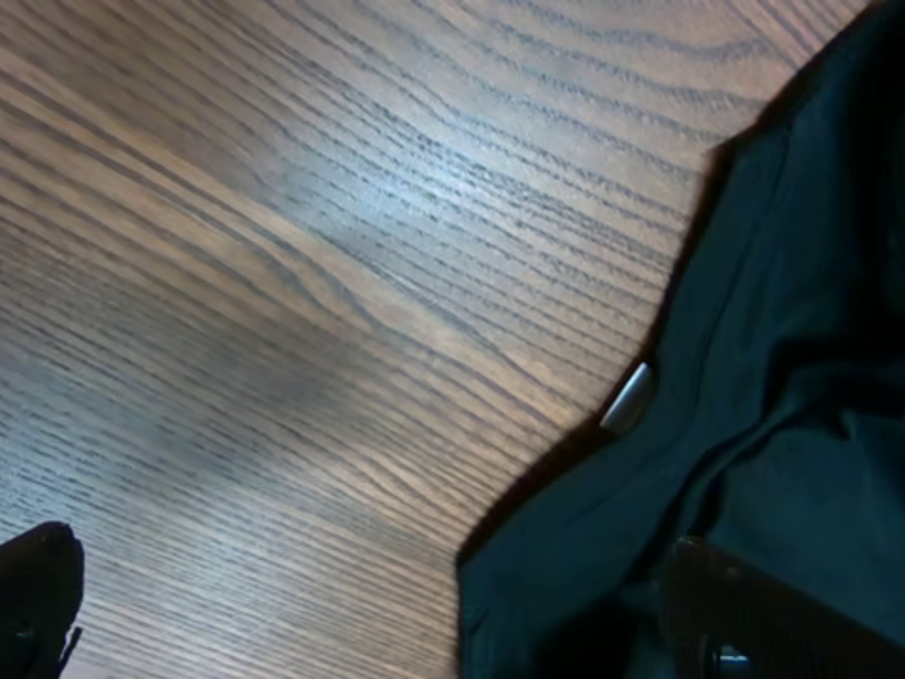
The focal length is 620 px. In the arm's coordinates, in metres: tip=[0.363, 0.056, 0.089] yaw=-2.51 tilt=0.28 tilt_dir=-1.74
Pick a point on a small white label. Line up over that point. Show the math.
Small white label: pixel (628, 395)
Spot straight below the gripper: (310, 368)
Gap right in the picture ≈ 0.110 m
Gap up in the picture ≈ -0.014 m
Picture right, in the arm's axes = (cos(yaw), sin(yaw)) = (cos(-2.51), sin(-2.51)) = (-0.807, -0.590)
Picture up, in the arm's axes = (-sin(yaw), cos(yaw)) = (0.590, -0.807)
Move = gap right * picture right + gap up * picture up = 0.110 * (-0.807, -0.590) + (-0.014) * (0.590, -0.807) = (-0.097, -0.054) m
Target = tip + move = (0.363, 0.056) + (-0.097, -0.054) = (0.266, 0.002) m
Distance to move = sqrt((-0.097)^2 + (-0.054)^2) = 0.111 m
Lined up before the move (within 0.02 m)? 0.111 >= 0.02, so no
